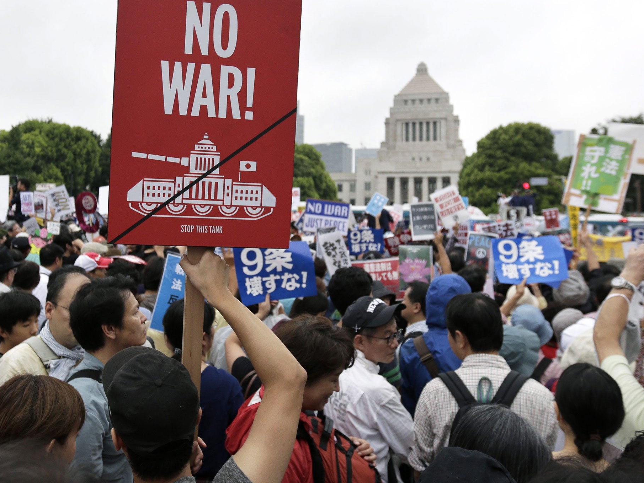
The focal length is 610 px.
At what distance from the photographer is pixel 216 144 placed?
1852 mm

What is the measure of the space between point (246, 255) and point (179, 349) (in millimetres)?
1683

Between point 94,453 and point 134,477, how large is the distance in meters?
0.70

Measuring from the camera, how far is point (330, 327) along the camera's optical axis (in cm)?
233

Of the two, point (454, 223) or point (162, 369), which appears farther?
point (454, 223)

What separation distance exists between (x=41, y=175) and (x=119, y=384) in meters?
57.7

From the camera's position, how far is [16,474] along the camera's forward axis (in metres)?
0.92

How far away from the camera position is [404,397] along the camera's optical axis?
3528 mm

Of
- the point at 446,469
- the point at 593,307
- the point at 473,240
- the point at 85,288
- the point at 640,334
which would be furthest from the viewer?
the point at 473,240

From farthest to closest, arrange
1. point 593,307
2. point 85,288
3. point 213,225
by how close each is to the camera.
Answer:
point 593,307
point 85,288
point 213,225

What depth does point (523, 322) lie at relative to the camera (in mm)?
4271

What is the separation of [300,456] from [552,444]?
4.29 feet

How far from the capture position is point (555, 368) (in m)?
3.60

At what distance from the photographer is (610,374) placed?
2.59 metres

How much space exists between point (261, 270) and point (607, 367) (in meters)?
2.53

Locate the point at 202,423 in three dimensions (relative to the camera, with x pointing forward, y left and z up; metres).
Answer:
(2.65, 0.51, -0.79)

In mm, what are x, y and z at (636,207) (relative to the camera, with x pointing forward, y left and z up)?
(42976, -22134, 2378)

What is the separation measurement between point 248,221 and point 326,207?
7.47m

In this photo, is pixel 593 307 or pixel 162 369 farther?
pixel 593 307

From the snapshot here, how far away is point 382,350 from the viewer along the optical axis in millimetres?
3066

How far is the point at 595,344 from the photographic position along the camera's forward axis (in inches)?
109

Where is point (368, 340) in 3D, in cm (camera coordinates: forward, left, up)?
(307, -23, -50)

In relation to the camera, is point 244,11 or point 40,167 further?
point 40,167
